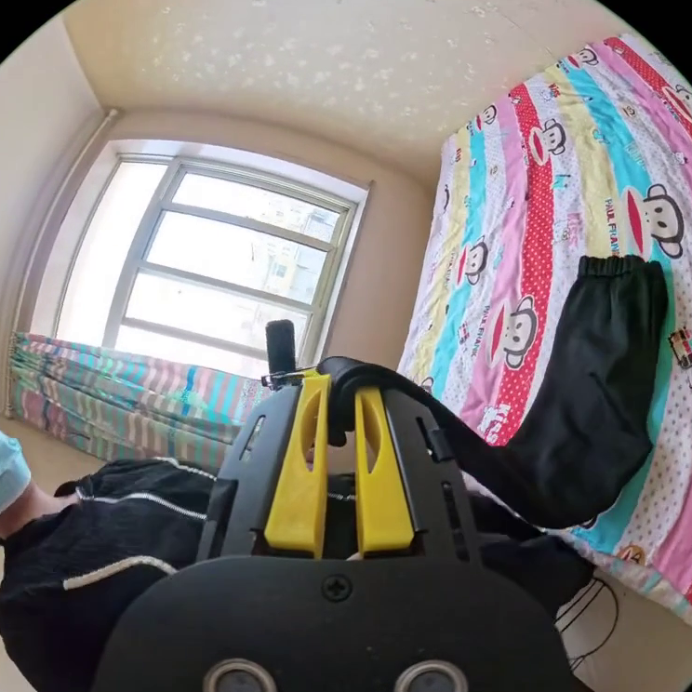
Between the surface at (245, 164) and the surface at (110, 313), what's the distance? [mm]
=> 1349 mm.
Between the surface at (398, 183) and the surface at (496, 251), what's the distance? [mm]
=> 1164 mm.
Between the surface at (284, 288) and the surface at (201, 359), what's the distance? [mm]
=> 691 mm.
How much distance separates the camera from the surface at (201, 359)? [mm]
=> 1480 mm.
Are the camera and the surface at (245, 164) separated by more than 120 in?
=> No.
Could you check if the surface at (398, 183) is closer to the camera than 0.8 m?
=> No.
